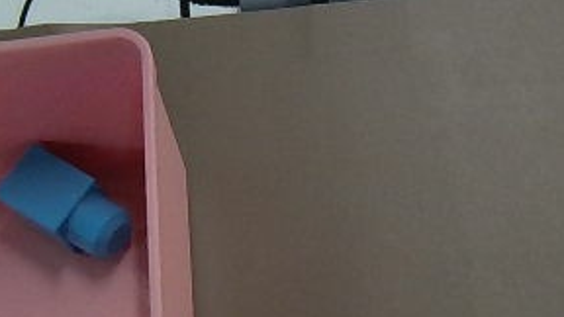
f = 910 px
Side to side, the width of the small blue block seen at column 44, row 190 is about 1.3 inches.
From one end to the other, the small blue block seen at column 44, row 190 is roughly 2.4 inches.
